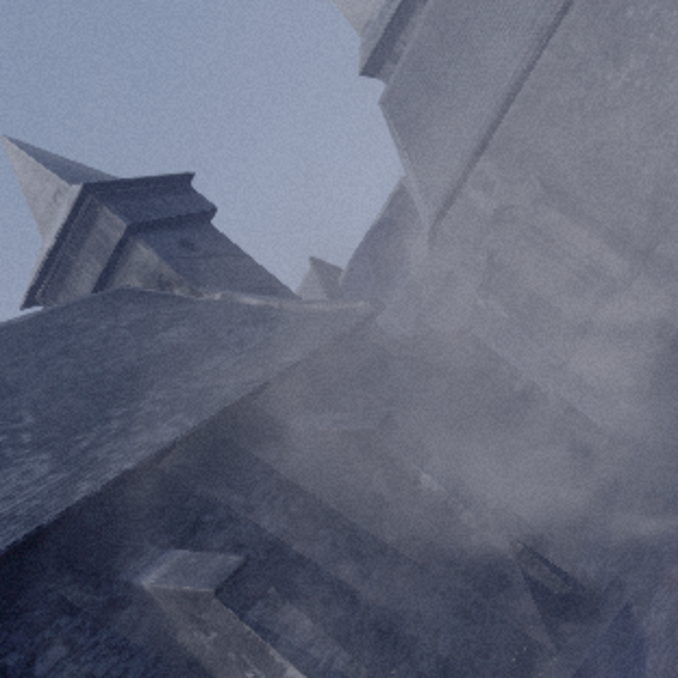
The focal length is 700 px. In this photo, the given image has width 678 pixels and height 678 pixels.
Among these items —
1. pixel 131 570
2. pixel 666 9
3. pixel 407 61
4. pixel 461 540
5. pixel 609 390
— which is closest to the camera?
pixel 131 570

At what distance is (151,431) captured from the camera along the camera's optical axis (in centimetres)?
1224

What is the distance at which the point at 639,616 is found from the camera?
10.1m

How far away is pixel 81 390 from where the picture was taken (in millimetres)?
14394

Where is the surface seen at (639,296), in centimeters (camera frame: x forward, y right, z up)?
(1642, 751, 103)

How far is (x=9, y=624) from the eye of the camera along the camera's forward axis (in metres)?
9.42

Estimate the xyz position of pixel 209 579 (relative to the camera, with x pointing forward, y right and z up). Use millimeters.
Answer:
(9749, -1451, -2810)

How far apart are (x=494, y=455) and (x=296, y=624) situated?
765 cm

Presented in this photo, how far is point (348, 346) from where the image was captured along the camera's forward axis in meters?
16.7

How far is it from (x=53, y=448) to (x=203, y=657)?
428cm

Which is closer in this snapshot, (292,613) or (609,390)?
(292,613)

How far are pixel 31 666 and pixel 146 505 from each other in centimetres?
248

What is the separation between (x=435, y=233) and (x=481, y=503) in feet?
32.4

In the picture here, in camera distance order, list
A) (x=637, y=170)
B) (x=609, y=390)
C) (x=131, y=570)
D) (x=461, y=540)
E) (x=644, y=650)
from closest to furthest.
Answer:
(x=644, y=650) < (x=131, y=570) < (x=461, y=540) < (x=637, y=170) < (x=609, y=390)

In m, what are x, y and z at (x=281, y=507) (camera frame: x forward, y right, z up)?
(12.35, -0.79, -2.57)

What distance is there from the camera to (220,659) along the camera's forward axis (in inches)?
386

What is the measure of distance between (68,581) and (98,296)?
36.4 feet

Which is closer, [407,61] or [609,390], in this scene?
[609,390]

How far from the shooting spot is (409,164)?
21.5 m

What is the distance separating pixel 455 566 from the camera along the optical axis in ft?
42.9

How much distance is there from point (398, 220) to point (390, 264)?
1.88 m

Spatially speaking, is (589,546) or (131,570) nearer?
(131,570)

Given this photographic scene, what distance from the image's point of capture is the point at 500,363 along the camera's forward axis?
17.0m
